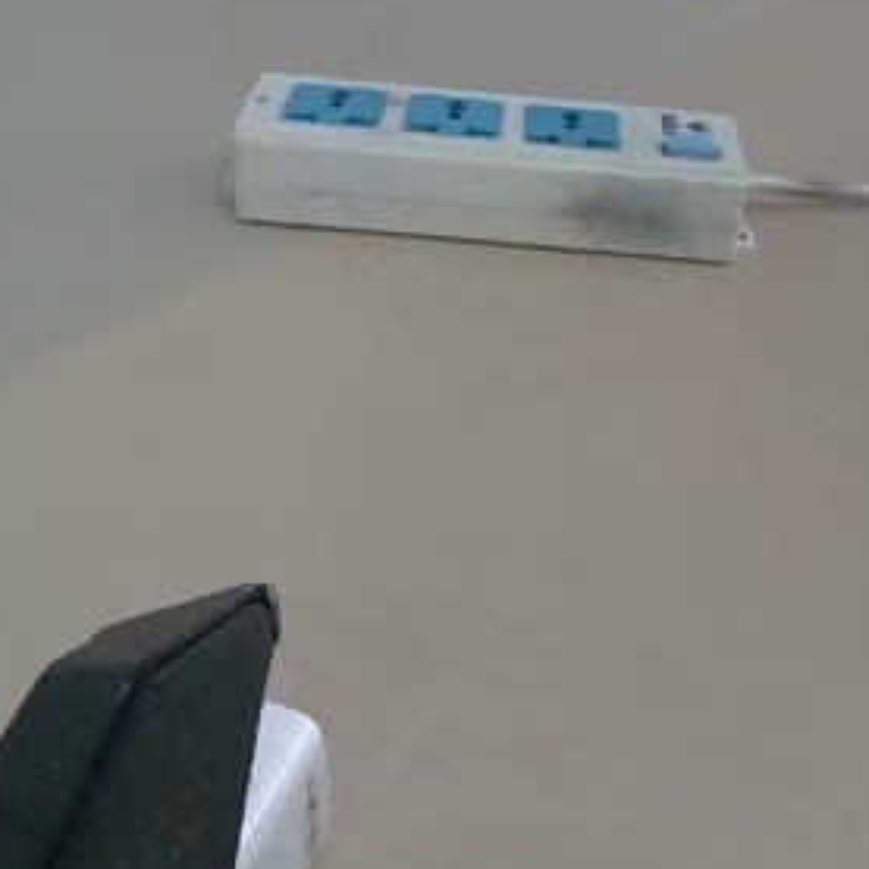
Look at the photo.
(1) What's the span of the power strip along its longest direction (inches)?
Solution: 6.6 in
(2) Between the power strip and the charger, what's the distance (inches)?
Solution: 10.3 in
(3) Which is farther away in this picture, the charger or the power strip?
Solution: the power strip
